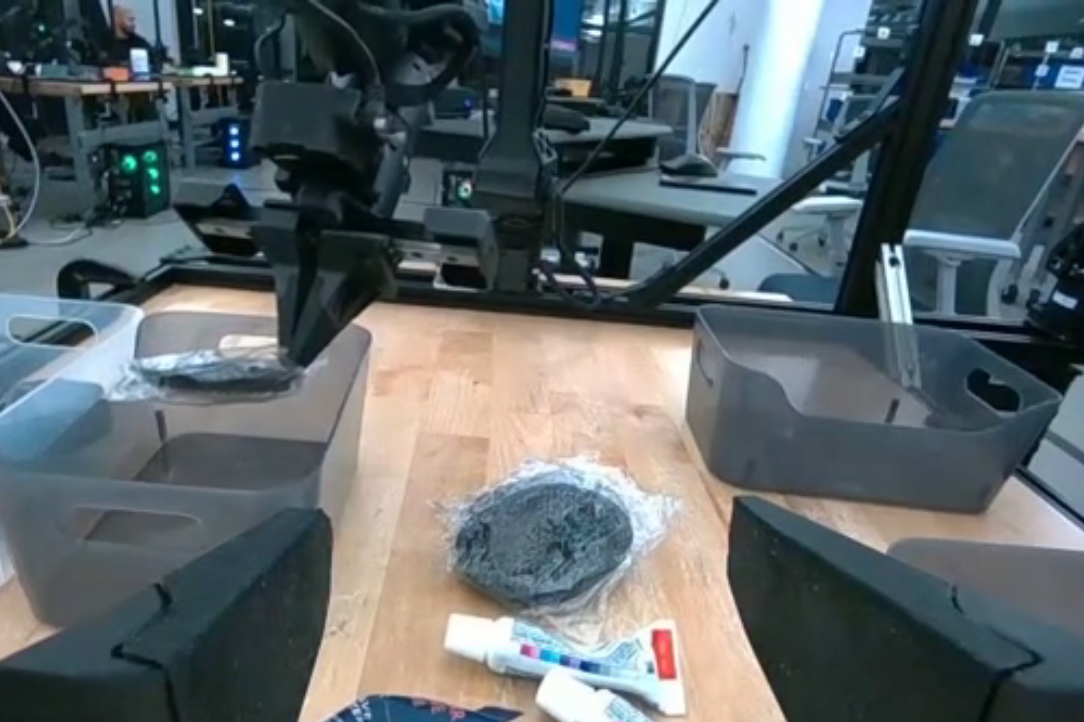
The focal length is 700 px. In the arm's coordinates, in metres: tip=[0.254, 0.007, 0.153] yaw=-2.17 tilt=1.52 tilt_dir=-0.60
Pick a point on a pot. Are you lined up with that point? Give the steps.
Pot: at (217, 374)
Going straight down, the gripper lands: below the picture
Gap right in the picture ≈ -0.132 m
Gap up in the picture ≈ 0.243 m
Picture right, in the arm's axes = (cos(yaw), sin(yaw)) = (cos(-2.17), sin(-2.17)) = (-0.564, -0.826)
Picture up, in the arm's axes = (-sin(yaw), cos(yaw)) = (0.826, -0.564)
Move = gap right * picture right + gap up * picture up = -0.132 * (-0.564, -0.826) + 0.243 * (0.826, -0.564) = (0.275, -0.028) m
Target = tip + move = (0.254, 0.007) + (0.275, -0.028) = (0.529, -0.021) m
Length of the move = sqrt(0.275^2 + (-0.028)^2) = 0.276 m
Lined up (within 0.02 m)? 0.276 >= 0.02, so no
